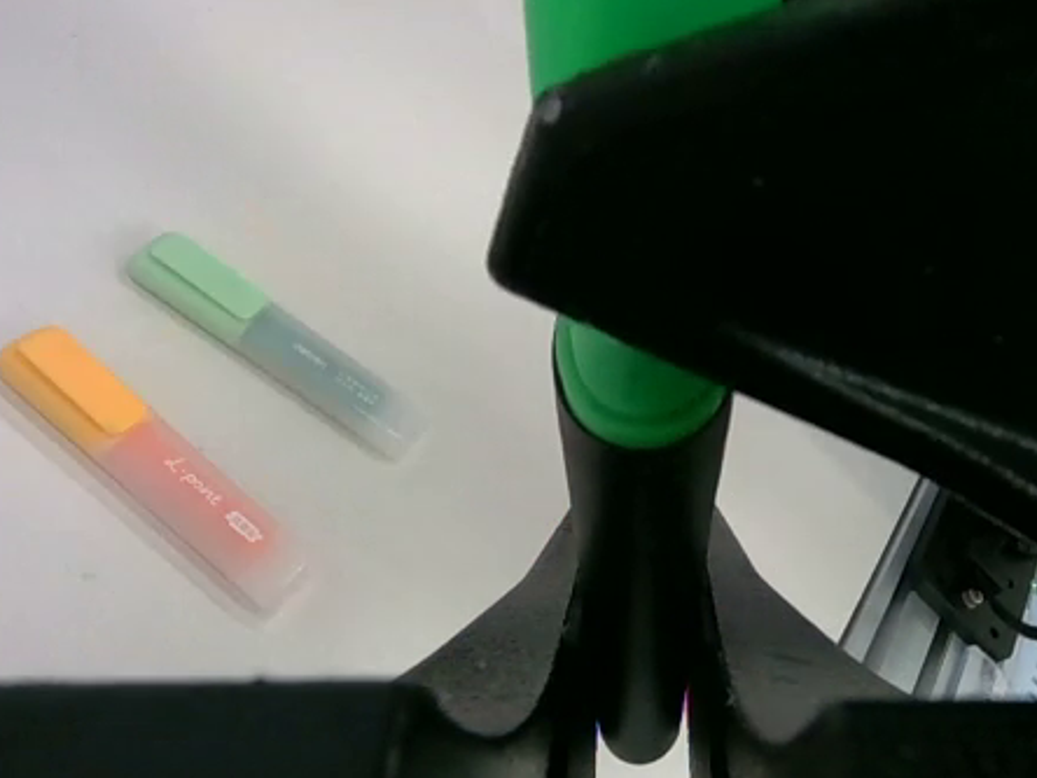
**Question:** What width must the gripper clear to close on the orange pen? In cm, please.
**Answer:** 2.3

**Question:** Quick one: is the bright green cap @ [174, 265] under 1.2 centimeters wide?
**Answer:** no

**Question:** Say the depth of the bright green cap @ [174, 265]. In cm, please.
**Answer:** 32.0

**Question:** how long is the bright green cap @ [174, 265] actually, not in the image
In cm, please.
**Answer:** 4.4

